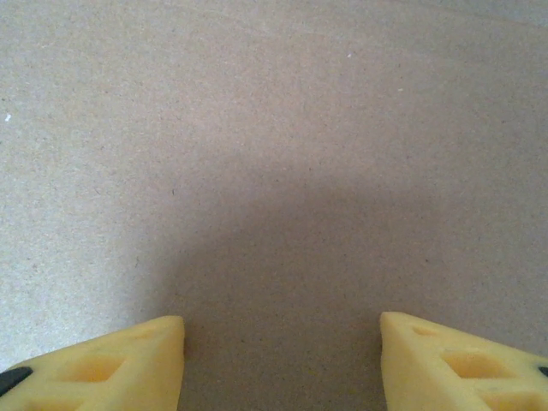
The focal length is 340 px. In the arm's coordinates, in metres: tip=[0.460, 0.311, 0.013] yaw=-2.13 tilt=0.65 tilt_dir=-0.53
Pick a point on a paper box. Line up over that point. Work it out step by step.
Paper box: at (274, 128)
Where the gripper would land: (281, 333)
Offset right in the image ≈ -0.001 m
Offset up in the image ≈ 0.061 m
Image right, in the arm's axes = (cos(yaw), sin(yaw)) = (cos(-2.13), sin(-2.13)) = (-0.531, -0.848)
Image up, in the arm's axes = (-sin(yaw), cos(yaw)) = (0.848, -0.531)
Move = offset right × image right + offset up × image up = -0.001 × (-0.531, -0.848) + 0.061 × (0.848, -0.531) = (0.052, -0.032) m
Goal = tip + move = (0.460, 0.311) + (0.052, -0.032) = (0.512, 0.279) m
Length of the move = √(0.052² + (-0.032)²) = 0.061 m
Lined up before moving (within 0.02 m)? 0.061 ≥ 0.02, so no
